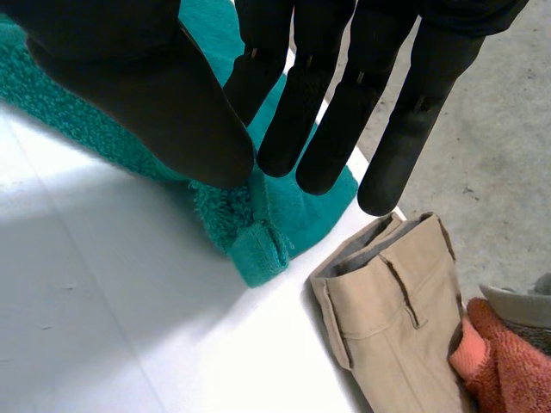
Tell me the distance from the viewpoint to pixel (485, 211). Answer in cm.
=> Maybe 54.5 centimetres.
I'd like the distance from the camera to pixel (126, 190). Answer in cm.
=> Roughly 16.9 centimetres.
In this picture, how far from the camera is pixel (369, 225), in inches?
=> Roughly 14.6 inches from the viewpoint.
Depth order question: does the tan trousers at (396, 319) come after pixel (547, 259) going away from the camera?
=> no
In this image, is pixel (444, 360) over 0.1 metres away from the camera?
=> yes
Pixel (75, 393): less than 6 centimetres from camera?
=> no
